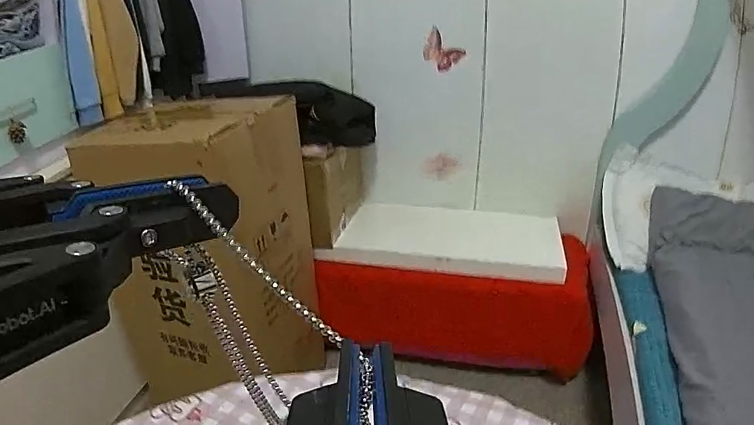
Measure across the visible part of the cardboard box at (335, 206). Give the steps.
True span ≈ 24.8 cm
Opposite edges: (332, 150), (337, 239)
Apparent span = √((337 − 332)² + (239 − 150)²) = 89 px
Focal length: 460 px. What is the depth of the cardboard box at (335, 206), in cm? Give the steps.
Depth = focal length × true span / apparent span = 460 × 24.8 / 89 = 128.2 cm
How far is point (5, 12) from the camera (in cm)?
75.2
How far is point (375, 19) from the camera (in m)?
1.223
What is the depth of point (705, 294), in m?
0.751
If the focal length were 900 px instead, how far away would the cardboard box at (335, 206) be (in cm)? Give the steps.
Depth = focal length × true span / apparent span = 900 × 24.8 / 89 = 250.8 cm
